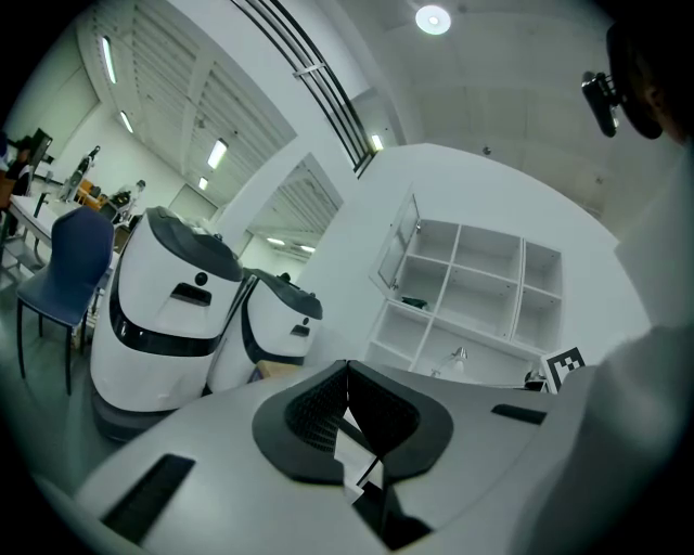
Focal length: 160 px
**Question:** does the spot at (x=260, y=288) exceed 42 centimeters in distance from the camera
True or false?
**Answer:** True

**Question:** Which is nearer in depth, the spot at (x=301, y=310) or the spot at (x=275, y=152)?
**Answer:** spot at (x=301, y=310)

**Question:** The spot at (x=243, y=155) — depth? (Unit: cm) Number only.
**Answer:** 209.3

